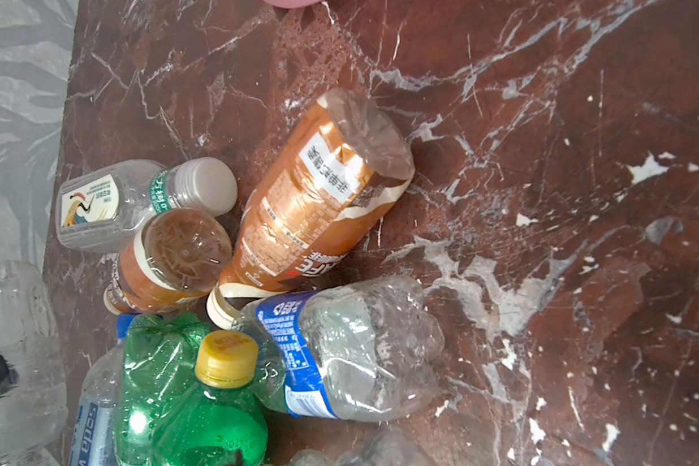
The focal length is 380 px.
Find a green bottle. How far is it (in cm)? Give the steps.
Pixel: (212, 426)
Opposite edges: (167, 417), (257, 465)
Size in pixels = √((257 - 167)² + (465 - 417)²) = 102 px
Real size ≈ 5.5 cm
Depth = focal length × real size / size in pixels = 380 × 5.5 / 102 = 20.5 cm
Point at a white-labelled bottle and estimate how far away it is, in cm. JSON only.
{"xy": [111, 199], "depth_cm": 28.7}
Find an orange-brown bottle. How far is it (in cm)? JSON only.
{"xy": [171, 260], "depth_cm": 24.5}
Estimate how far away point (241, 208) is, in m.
0.293
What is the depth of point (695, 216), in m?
0.141
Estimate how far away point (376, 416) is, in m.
0.170
